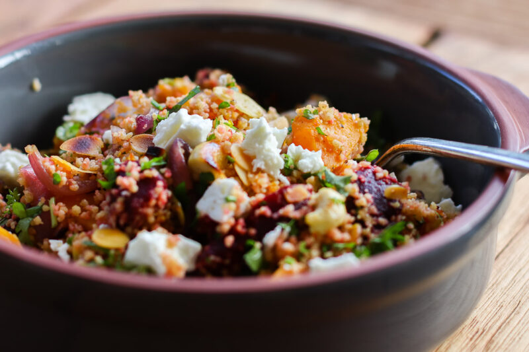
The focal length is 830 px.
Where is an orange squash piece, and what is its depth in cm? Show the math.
Location: (330, 133)
Edges: (292, 121), (364, 143)
Apparent size = √((364 - 292)² + (143 - 121)²) = 75 px
True size ≈ 3.5 cm
Distance from the camera = focal length · true size / apparent size = 830 · 3.5 / 75 = 38.7 cm
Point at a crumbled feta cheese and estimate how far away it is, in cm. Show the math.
Location: (163, 252)
Edges: (127, 248), (197, 256)
Apparent size = √((197 - 127)² + (256 - 248)²) = 70 px
True size ≈ 2.7 cm
Distance from the camera = focal length · true size / apparent size = 830 · 2.7 / 70 = 32.0 cm
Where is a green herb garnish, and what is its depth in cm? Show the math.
Location: (387, 238)
Edges: (370, 251), (405, 224)
Apparent size = √((405 - 370)² + (251 - 224)²) = 44 px
True size ≈ 1.8 cm
Distance from the camera = focal length · true size / apparent size = 830 · 1.8 / 44 = 34.0 cm
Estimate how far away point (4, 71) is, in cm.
41.9
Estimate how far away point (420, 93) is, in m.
0.430
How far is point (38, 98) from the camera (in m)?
0.440
